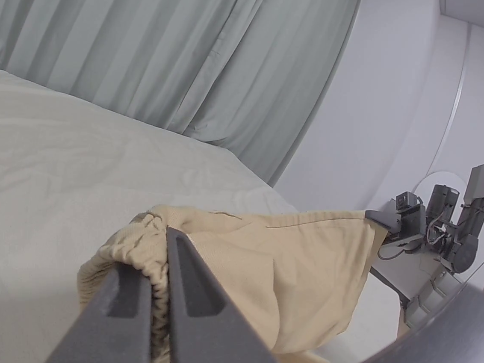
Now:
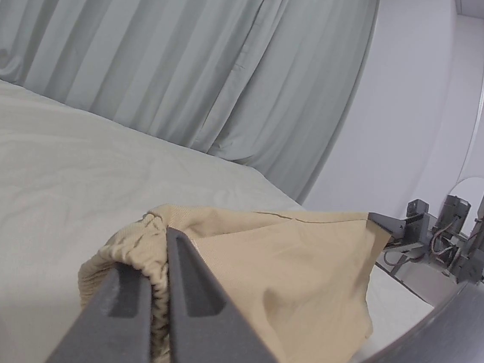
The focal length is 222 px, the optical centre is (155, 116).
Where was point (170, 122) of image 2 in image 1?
[147, 105]
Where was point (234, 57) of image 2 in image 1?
[211, 44]
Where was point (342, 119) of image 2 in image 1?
[316, 106]
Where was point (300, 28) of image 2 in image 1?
[278, 18]
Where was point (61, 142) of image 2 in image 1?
[43, 124]
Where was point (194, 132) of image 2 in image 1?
[170, 114]
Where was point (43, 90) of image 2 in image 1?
[25, 73]
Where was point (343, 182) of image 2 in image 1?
[315, 166]
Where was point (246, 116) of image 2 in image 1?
[221, 100]
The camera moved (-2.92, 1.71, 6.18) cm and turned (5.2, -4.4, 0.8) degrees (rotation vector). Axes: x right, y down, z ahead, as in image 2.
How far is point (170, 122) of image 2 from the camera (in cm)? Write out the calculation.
In image 1: (147, 105)
Lens distortion: small
Without the rotation = (147, 105) rotated by (-5.2, 4.4, -0.8) degrees = (164, 125)
Shift in x = 164 - 170 = -6 px, too small to triangulate
Estimated depth: about 126.2 cm
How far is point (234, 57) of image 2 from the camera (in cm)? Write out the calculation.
In image 1: (211, 44)
Lens distortion: too large to triangulate
Estimated depth: about 121.9 cm
